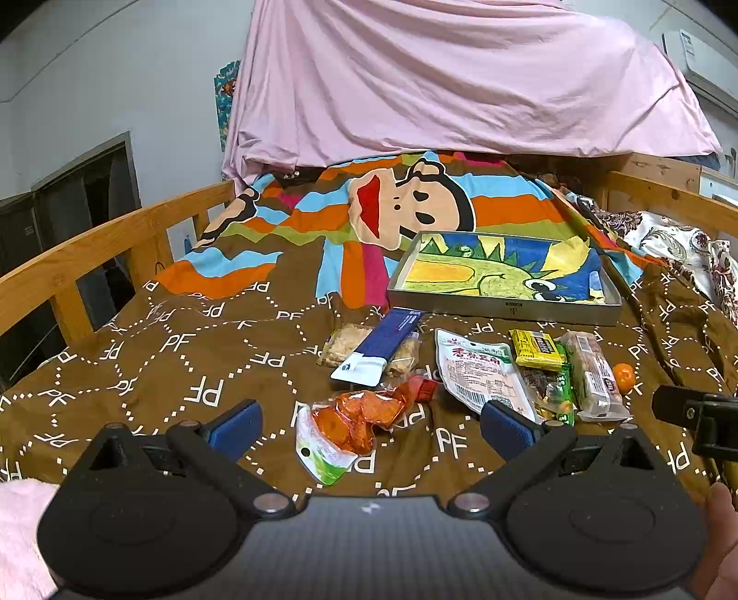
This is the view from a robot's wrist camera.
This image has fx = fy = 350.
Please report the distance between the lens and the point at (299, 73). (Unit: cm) Roughly 87.8 cm from the viewpoint.
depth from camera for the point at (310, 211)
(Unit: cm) Maybe 74.5 cm.
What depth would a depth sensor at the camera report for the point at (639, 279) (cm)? 45.7 cm.
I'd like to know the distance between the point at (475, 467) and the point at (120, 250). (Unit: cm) About 55.8 cm apart.
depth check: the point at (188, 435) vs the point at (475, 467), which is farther The point at (475, 467).
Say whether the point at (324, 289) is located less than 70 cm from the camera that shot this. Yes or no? Yes.
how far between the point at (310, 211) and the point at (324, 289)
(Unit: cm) roughly 33.7 cm
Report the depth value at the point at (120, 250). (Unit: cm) Roughly 42.6 cm.
